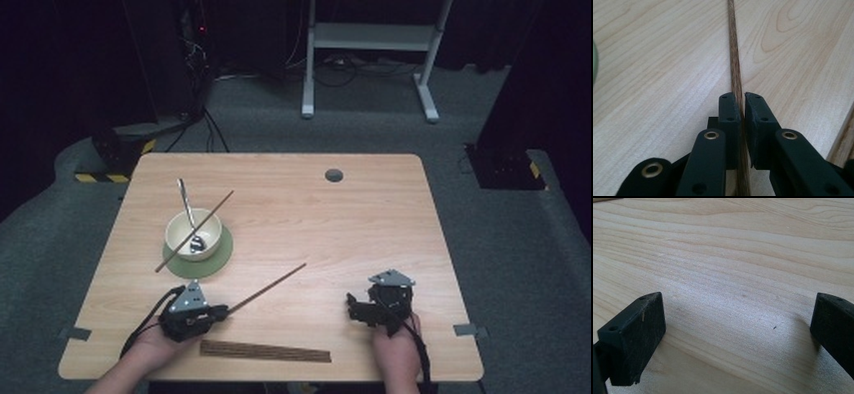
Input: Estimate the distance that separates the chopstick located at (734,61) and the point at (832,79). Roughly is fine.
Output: Around 75 mm
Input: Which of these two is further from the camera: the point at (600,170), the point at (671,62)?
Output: The point at (671,62)
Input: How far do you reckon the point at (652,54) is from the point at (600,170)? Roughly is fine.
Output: Around 85 mm
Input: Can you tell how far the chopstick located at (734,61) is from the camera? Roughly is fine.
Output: Around 137 mm
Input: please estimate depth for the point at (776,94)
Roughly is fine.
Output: Around 124 mm
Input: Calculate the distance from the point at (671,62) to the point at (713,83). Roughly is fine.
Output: Around 37 mm
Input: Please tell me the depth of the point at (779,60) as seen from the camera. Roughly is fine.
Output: Around 140 mm
